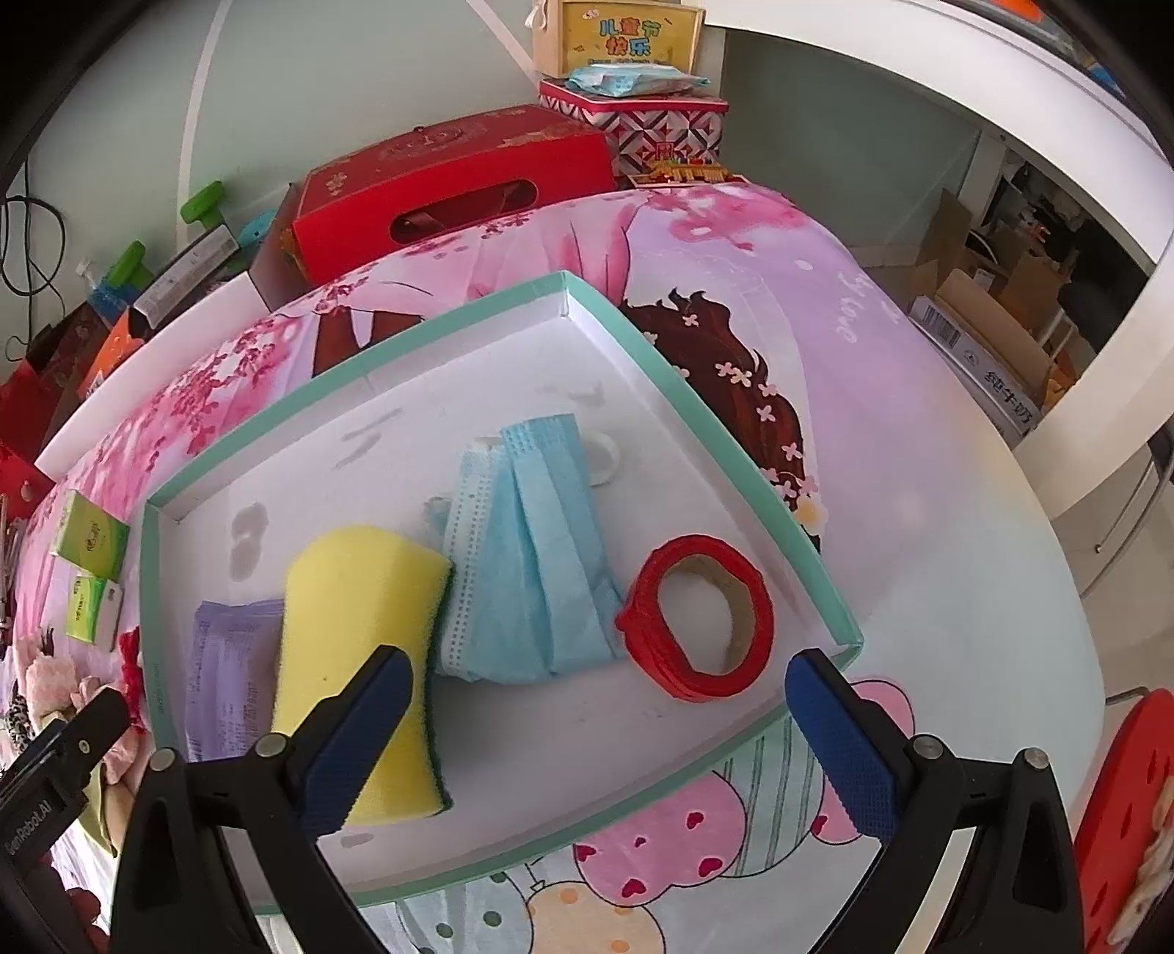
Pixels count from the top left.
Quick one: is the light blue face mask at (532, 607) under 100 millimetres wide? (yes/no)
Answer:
yes
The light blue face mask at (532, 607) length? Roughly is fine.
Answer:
91 millimetres
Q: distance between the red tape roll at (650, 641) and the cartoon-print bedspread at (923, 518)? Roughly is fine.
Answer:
154 millimetres
